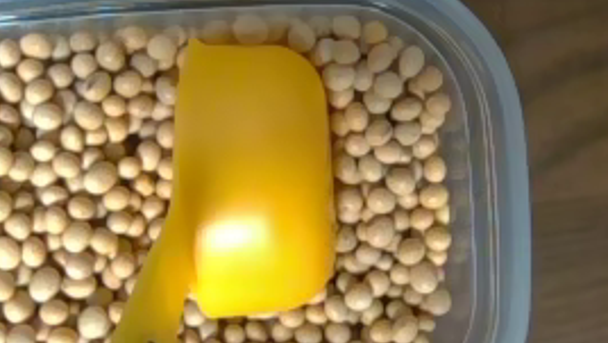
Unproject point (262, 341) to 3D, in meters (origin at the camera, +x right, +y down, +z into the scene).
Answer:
(-0.011, 0.041, 0.180)

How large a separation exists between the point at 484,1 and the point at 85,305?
0.480ft

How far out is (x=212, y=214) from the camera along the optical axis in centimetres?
14.8

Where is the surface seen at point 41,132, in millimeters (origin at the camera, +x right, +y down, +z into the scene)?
(-59, -9, 160)

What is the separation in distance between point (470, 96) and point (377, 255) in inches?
1.70

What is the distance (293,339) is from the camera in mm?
181

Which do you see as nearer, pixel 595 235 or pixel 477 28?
pixel 477 28

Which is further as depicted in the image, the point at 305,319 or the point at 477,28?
the point at 305,319

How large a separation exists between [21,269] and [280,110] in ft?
0.225

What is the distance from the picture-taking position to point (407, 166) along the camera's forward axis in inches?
6.85

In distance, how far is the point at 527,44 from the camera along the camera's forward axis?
0.230 m

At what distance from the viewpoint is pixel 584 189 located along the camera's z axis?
0.239 meters

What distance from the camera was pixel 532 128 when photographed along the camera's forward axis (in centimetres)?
23.4

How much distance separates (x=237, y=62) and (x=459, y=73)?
48mm

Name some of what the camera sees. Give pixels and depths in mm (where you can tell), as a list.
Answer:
- clear tub [491, 203]
- yellow scoop [252, 203]: 149 mm

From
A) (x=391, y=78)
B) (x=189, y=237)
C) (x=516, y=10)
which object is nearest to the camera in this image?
(x=189, y=237)

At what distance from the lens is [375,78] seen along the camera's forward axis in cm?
16.8

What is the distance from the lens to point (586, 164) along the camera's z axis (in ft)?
0.782
